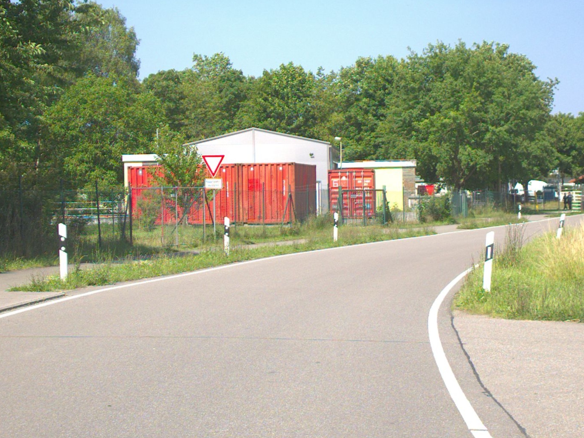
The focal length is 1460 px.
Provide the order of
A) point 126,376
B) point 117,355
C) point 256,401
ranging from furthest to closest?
point 117,355, point 126,376, point 256,401

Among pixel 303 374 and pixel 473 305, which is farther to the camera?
pixel 473 305

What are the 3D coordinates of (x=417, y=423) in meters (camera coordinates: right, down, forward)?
(0.87, 1.41, 10.15)

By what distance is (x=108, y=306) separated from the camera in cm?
2042

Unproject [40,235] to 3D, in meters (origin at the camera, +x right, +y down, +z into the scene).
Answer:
(-5.87, 0.38, 34.03)

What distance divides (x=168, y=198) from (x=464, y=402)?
40.9 metres

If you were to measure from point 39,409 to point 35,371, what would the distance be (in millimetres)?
2374

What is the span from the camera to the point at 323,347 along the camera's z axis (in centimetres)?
1512

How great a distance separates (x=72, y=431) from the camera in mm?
9441

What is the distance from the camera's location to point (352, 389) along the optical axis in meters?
11.8

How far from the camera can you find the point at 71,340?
50.6ft

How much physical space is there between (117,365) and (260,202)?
1948 inches

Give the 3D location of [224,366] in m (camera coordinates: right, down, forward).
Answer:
(-0.61, 1.33, 13.21)

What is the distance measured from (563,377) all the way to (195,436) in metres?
4.68

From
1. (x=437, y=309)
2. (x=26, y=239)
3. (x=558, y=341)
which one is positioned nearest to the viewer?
(x=558, y=341)

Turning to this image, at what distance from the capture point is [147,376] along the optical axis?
12.4 meters

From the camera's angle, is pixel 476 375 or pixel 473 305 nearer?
pixel 476 375

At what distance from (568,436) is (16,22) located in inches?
989

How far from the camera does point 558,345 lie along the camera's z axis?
1595 centimetres

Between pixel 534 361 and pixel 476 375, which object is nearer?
pixel 476 375

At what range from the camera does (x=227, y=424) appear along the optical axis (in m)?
9.86

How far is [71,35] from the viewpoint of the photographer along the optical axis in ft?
108

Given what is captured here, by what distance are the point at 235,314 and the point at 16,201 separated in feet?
47.0
